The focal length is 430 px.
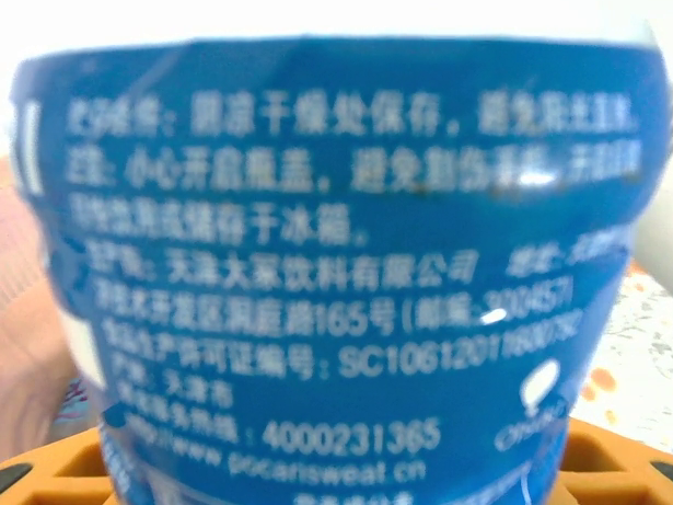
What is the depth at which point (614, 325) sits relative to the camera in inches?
26.29

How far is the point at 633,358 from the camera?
24.84 inches

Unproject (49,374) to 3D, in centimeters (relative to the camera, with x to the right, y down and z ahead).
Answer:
(-22.1, 9.4, 32.4)

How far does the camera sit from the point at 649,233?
34.66 inches

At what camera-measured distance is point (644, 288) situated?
2.425 ft

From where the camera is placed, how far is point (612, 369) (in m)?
0.610

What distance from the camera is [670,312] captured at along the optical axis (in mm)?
712

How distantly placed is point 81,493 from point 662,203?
1046mm

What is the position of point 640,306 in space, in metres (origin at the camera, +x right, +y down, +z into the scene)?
(0.499, 0.088, 0.710)

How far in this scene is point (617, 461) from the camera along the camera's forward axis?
6.5 cm

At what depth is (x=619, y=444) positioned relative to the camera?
70mm

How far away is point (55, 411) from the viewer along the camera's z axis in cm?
33.4

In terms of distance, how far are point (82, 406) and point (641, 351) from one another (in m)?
0.728

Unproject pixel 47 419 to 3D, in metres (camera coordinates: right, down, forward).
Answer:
(-0.224, 0.129, 0.325)
